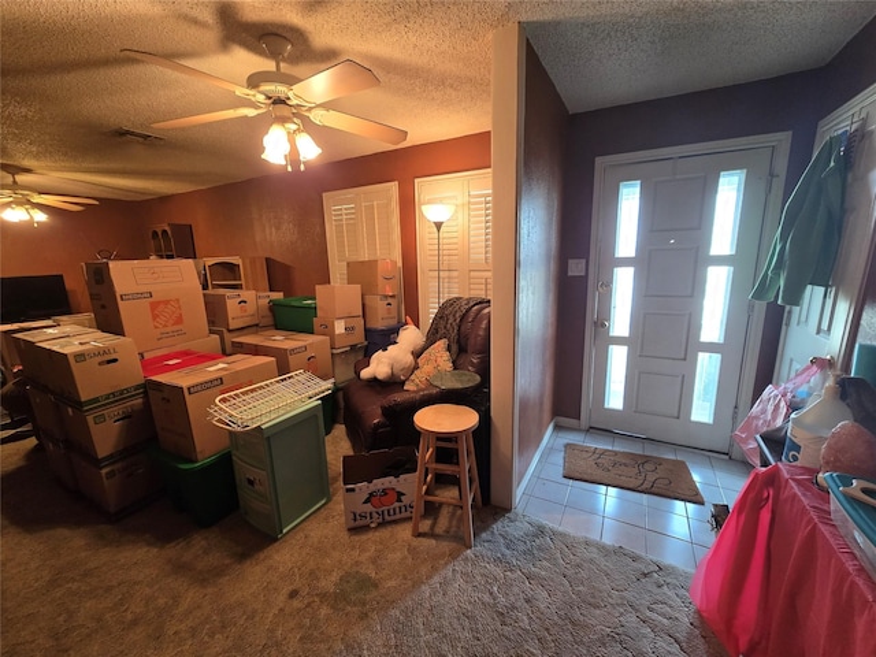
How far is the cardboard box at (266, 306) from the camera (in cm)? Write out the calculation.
Endpoints: (268, 290), (268, 326)
Actual span ~ 35.9 cm
Span in the image = 326 - 290 = 36 px
Focal length ~ 340 px
Distance = focal length * actual span / span in the image = 340 * 35.9 / 36 = 339.1 cm
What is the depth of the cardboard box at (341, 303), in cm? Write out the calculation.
Endpoints: (315, 301), (362, 301)
Actual span ~ 40.9 cm
Span in the image = 362 - 315 = 47 px
Distance = focal length * actual span / span in the image = 340 * 40.9 / 47 = 295.9 cm
